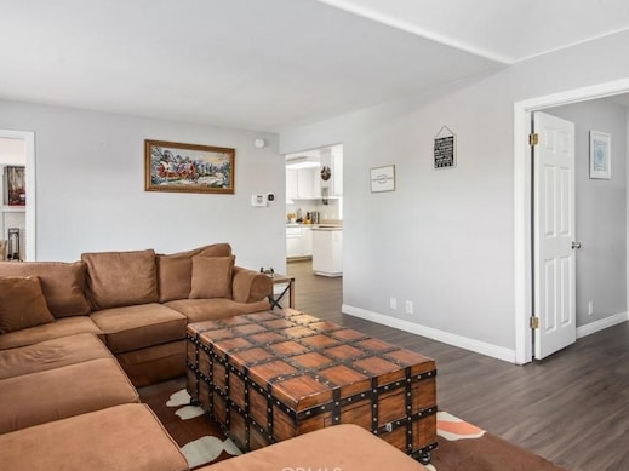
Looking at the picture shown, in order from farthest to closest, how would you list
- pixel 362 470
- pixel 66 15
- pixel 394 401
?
pixel 66 15, pixel 394 401, pixel 362 470

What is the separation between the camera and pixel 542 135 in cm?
344

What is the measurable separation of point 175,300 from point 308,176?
724 cm

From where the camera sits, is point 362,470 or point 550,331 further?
point 550,331

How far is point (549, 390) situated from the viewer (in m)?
2.92

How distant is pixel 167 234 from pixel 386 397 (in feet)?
12.8

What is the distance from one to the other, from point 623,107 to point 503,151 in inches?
93.2

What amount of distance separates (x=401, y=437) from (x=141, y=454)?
1.14 m

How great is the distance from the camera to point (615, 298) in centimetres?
474

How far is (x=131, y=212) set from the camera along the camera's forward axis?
4.80m

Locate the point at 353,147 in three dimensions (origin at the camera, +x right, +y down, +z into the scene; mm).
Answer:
(442, -1025, 4902)

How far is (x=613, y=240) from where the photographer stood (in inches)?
185

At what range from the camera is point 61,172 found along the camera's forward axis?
4.32 metres

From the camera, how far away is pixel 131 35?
2.62m

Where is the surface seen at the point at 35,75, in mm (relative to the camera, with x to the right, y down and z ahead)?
(-2270, -1303, 3317)

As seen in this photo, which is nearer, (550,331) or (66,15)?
(66,15)

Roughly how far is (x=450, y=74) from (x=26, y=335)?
3637 mm

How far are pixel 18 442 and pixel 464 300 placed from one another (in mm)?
3392

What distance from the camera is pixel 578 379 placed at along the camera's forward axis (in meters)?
3.11

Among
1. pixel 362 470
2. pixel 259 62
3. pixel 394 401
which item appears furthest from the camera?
pixel 259 62

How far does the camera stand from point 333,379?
5.95 ft

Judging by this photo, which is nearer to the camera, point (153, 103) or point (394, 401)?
point (394, 401)

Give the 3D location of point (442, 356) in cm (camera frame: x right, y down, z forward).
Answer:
(106, 100, 359)
